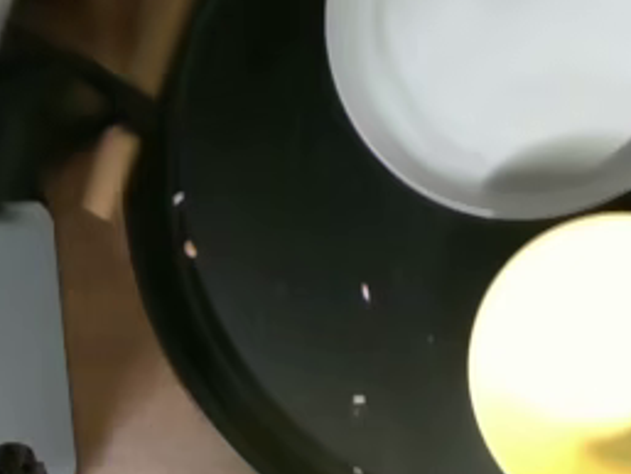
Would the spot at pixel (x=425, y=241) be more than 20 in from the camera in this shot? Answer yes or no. no
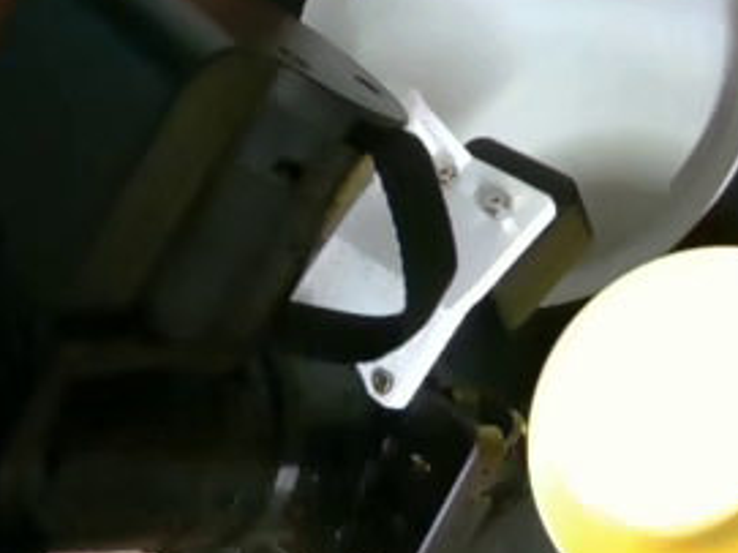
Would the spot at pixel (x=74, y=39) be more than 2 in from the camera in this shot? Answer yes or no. yes
